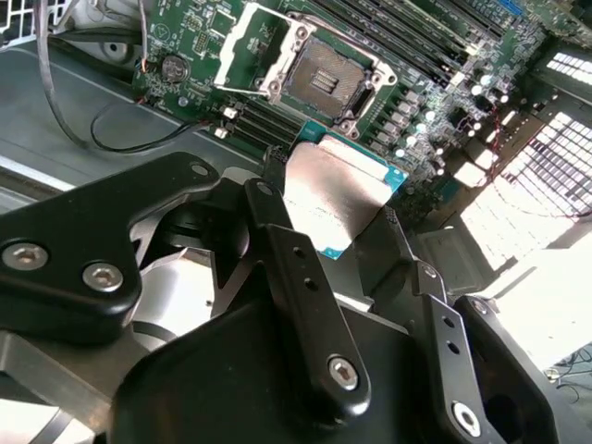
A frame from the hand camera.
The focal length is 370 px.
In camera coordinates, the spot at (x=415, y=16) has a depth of 10.8 in.
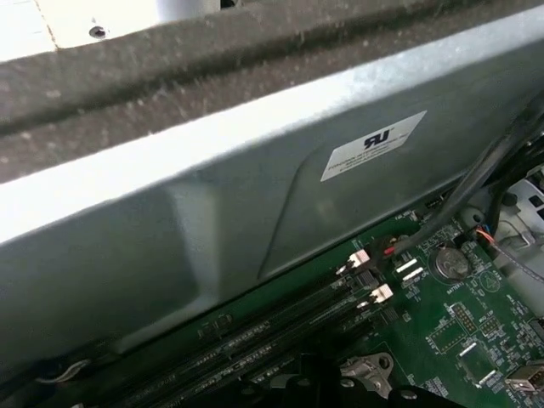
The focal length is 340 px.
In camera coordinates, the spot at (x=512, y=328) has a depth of 7.4 in.
